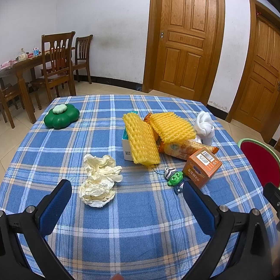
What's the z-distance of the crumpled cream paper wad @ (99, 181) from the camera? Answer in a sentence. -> The crumpled cream paper wad @ (99, 181) sits about 16.0 cm away.
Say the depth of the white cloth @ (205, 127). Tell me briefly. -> 23.0 cm from the camera.
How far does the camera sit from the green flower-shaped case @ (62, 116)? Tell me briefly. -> Depth: 26.9 cm.
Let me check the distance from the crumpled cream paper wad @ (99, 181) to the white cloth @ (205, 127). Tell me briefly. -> Roughly 20.5 cm.
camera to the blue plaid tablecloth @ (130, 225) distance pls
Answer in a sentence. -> The blue plaid tablecloth @ (130, 225) sits about 14.5 cm away.
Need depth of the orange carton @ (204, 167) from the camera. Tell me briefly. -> Around 17.1 cm.
